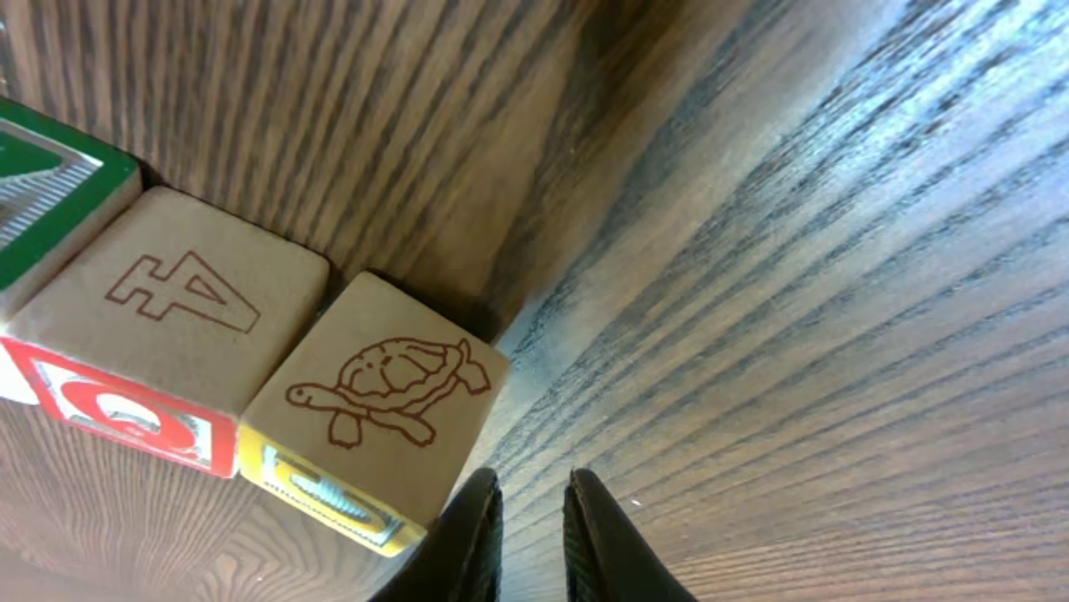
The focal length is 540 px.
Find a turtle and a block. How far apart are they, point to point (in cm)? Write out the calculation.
Turtle: at (403, 373), depth ≈ 8.1 cm
Block: at (361, 420), depth ≈ 7.5 cm
Difference in the image plane ≈ 0.7 cm
Depth difference = 8.1 − 7.5 = 0.6 cm
Distance = √(difference in the image plane² + depth difference²) = √(0.7² + 0.6²) = 0.9 cm
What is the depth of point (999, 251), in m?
0.065
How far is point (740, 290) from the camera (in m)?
0.078
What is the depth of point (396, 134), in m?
0.070
